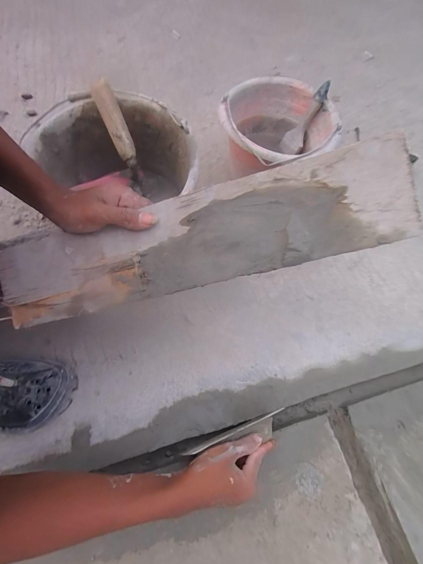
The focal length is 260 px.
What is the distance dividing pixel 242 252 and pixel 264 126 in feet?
1.615

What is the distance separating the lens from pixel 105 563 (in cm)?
33.9

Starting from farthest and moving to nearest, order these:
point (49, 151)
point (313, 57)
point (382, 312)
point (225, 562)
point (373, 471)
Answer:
1. point (313, 57)
2. point (382, 312)
3. point (49, 151)
4. point (373, 471)
5. point (225, 562)

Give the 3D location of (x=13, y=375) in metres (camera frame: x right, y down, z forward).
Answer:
(-0.311, 0.148, 0.400)

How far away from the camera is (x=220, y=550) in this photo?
1.149 ft

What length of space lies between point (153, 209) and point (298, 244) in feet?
0.564

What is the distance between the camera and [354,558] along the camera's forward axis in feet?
1.143

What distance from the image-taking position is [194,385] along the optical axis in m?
0.458

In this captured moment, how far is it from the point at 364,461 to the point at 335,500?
0.283ft

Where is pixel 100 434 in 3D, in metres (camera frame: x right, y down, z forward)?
(-0.185, 0.254, 0.418)

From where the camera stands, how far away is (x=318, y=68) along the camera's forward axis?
924 mm

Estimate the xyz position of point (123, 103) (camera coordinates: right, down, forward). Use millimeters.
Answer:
(-155, -313, 470)

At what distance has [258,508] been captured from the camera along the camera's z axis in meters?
0.375

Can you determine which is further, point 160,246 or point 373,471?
point 373,471

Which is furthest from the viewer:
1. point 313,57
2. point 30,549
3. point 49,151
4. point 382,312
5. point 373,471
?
point 313,57

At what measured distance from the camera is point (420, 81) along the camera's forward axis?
930 mm

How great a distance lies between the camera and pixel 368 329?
1.724ft

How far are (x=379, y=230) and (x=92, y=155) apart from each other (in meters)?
0.532

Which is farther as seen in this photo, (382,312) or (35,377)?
(382,312)

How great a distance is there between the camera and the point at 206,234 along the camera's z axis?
0.303 metres

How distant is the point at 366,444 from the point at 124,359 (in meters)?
0.444

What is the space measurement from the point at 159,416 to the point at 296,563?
0.282m

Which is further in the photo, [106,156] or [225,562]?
[106,156]
